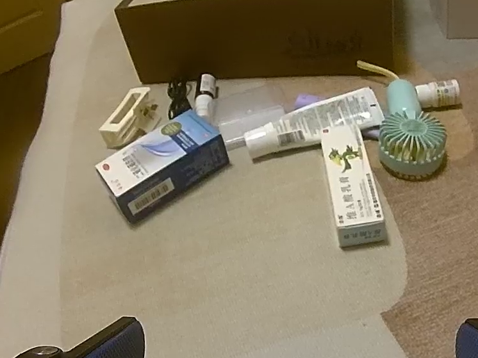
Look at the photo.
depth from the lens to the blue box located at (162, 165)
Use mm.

435

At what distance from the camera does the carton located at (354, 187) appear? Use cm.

40.3

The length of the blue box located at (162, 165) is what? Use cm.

11.9

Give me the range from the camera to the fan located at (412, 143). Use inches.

16.4

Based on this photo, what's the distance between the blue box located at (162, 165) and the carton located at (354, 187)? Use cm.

17.9

